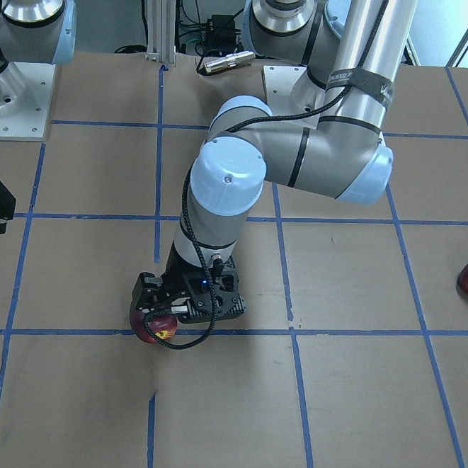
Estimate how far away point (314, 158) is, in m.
0.58
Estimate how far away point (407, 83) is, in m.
1.21
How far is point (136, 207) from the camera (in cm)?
98.4
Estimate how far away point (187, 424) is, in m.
0.78
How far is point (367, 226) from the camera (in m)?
0.98
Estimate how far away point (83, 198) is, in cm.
98.4
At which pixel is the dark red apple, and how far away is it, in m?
(162, 327), 0.795 m
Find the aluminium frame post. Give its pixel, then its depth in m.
(161, 13), 1.088 m
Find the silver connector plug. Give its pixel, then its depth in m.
(231, 59), 1.183 m
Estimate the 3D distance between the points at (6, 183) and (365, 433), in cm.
80.8
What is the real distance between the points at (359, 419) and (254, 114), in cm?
51.6
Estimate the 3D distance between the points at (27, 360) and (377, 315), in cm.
61.8
